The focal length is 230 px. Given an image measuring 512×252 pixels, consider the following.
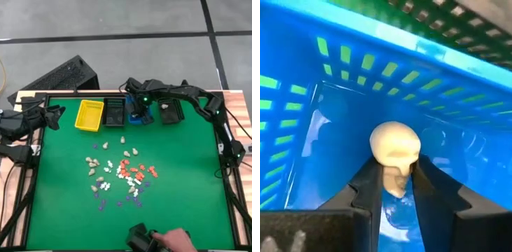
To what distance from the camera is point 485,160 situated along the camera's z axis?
0.426 ft

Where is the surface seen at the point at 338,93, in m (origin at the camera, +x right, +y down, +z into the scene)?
(-0.024, -0.016, 0.110)

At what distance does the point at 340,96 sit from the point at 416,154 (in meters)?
0.05

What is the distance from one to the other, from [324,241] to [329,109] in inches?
3.21

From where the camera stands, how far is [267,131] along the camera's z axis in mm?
84

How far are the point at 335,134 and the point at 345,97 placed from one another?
1.8 centimetres

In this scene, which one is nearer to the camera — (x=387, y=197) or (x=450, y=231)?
(x=450, y=231)

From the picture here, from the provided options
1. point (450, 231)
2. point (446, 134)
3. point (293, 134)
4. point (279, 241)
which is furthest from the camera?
point (446, 134)

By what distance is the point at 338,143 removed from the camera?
0.11m

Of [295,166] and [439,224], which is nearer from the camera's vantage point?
[439,224]

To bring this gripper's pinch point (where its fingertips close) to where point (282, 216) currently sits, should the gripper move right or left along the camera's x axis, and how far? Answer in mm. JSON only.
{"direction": "left", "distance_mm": 22}

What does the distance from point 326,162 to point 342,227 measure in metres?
0.08

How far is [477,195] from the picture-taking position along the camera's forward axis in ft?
0.22

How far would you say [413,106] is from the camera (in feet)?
0.38

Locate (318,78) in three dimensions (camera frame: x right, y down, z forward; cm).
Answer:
(-3.2, -2.2, 10.5)

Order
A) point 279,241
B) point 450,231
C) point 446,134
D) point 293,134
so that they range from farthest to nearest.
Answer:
point 446,134 → point 293,134 → point 450,231 → point 279,241

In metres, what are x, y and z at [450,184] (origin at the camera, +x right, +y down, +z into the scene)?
(0.021, 0.019, 0.075)

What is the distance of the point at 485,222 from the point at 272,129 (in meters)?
0.08

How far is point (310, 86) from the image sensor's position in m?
0.10

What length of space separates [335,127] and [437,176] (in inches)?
2.16

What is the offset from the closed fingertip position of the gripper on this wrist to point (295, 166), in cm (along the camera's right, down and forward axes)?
(-5.1, 0.1, 0.1)

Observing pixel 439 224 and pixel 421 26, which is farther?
pixel 421 26

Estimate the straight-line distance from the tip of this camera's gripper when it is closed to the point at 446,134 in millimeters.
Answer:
33

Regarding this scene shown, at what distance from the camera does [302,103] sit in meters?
0.10

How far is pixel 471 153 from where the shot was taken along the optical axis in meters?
0.13

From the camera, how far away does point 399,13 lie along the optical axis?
0.11 metres
